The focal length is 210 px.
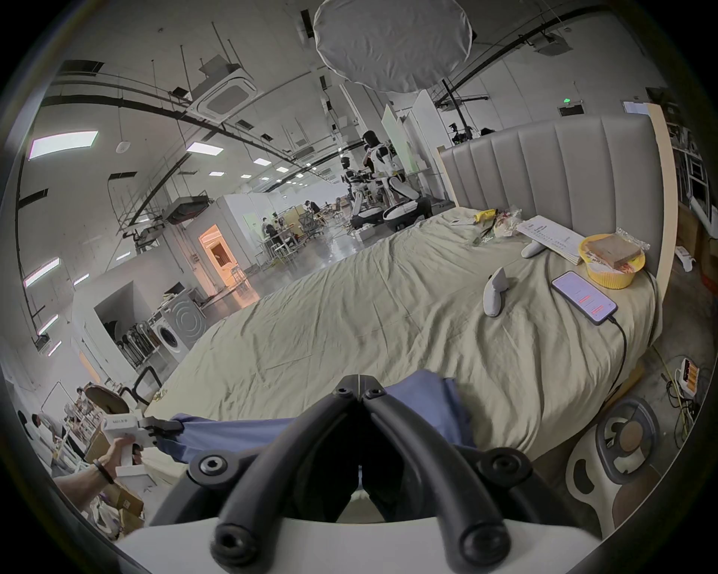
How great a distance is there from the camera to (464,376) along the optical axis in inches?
11.75

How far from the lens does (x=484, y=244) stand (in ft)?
2.034

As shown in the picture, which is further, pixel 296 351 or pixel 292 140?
pixel 292 140

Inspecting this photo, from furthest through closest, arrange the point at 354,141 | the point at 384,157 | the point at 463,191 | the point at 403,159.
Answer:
1. the point at 354,141
2. the point at 403,159
3. the point at 384,157
4. the point at 463,191

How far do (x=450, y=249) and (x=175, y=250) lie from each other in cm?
842.4

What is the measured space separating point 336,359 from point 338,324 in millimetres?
147

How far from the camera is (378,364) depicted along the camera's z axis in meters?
0.412

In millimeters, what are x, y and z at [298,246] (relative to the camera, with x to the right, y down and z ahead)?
(-1824, -1211, 6108)

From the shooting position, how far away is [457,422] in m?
0.224

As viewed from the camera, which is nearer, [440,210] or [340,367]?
[340,367]

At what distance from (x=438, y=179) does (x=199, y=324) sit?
4.417 m

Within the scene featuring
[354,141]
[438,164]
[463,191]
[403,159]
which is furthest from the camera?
[354,141]

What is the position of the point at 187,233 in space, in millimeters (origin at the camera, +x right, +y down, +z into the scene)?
(-6350, -1996, 6010)

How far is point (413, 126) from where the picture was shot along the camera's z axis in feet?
9.695

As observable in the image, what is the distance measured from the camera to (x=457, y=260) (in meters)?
0.624

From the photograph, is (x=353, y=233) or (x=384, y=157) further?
(x=353, y=233)

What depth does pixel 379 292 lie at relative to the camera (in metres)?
0.676

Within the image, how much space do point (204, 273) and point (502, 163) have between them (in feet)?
28.017

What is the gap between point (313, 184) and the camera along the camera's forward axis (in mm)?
6658

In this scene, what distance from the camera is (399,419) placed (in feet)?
0.223

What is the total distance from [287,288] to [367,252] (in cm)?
50.6

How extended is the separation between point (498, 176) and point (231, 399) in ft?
3.920

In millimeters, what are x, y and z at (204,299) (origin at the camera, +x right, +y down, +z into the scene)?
(-5491, 448, 6255)
